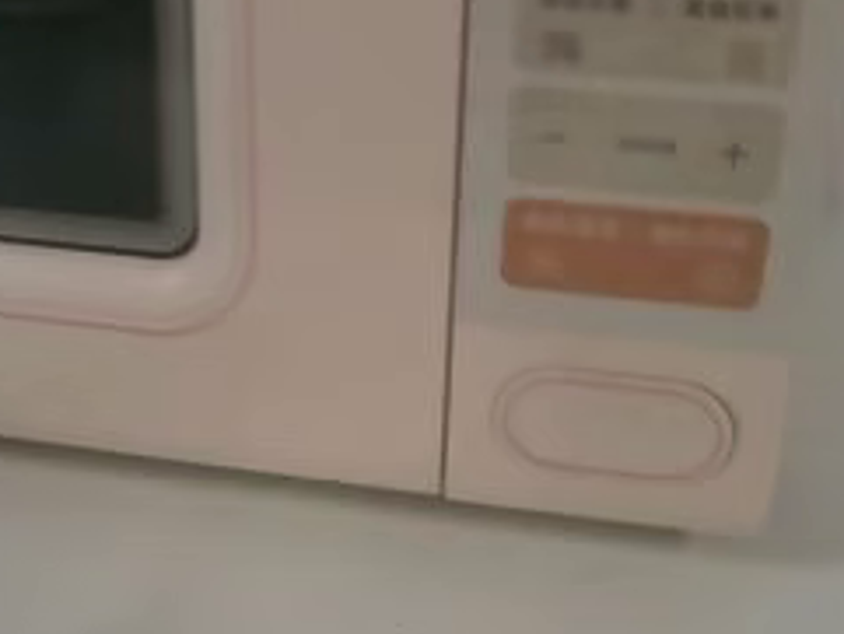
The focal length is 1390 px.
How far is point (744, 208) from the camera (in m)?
0.30
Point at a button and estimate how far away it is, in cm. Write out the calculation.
Position in the image: (618, 422)
Edges: (497, 417), (738, 433)
Size in pixels = √((738 − 497)² + (433 − 417)²) = 242 px
True size ≈ 5.7 cm
Depth = focal length × true size / size in pixels = 1390 × 5.7 / 242 = 32.7 cm
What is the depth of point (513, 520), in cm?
36.5
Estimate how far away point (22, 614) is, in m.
0.33
